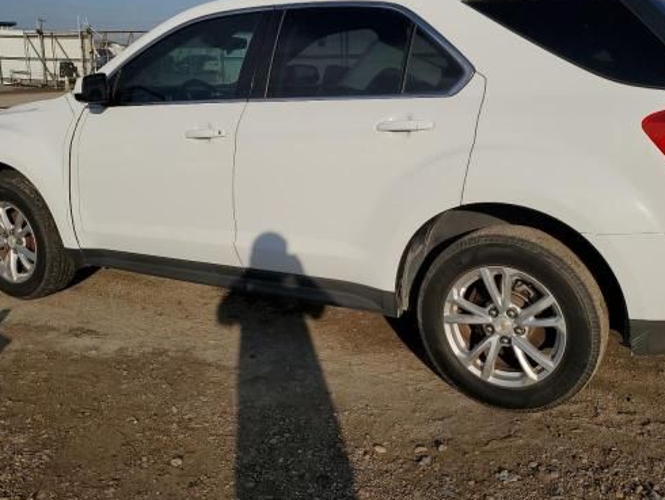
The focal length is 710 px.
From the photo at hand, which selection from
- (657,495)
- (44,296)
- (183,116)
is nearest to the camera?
(657,495)

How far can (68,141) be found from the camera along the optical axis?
4.41 m

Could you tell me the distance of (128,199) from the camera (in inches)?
166

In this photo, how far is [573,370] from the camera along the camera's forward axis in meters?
3.06

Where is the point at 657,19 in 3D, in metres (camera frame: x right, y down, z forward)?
(1.35, -0.95, 2.86)

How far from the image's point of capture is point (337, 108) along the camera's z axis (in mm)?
3450

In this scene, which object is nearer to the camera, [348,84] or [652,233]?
[652,233]

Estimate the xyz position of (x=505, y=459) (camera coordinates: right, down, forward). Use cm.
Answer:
(71, 86, 293)

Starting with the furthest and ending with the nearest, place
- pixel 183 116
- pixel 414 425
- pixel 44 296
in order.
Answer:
1. pixel 44 296
2. pixel 183 116
3. pixel 414 425

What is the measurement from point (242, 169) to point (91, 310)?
172cm

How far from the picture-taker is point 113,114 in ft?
14.0

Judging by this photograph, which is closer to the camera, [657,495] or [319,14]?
[657,495]

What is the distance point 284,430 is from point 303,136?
1.39 metres

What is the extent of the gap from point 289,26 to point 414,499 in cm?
241

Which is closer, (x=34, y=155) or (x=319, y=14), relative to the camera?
(x=319, y=14)

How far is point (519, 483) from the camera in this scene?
2.78 m

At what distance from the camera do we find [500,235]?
3133 mm

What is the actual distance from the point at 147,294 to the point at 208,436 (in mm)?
2111

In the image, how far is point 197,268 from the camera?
4109 millimetres

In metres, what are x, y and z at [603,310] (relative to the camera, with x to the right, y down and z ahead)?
(1.16, 0.26, 3.01)

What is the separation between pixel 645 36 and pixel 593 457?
1746mm

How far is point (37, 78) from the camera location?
31237 mm

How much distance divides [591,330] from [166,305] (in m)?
2.88
